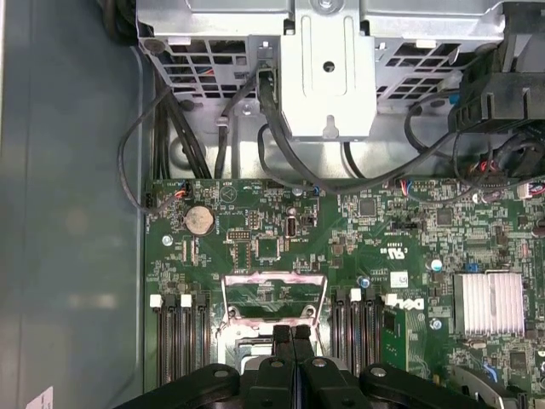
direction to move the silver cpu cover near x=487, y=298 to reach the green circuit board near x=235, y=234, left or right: left
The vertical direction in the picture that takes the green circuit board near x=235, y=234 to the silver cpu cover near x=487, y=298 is down.
